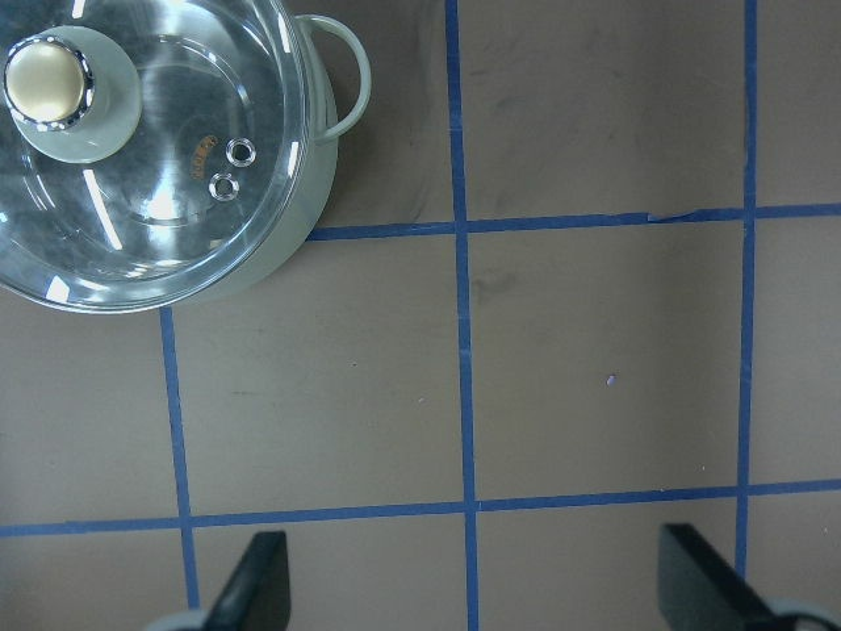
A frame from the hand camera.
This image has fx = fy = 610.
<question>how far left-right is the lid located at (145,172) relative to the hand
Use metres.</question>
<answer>left 0.195 m</answer>
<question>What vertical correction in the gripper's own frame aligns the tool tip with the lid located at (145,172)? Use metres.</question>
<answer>up 0.129 m</answer>
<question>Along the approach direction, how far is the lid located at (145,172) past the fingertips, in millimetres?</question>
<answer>250 mm</answer>
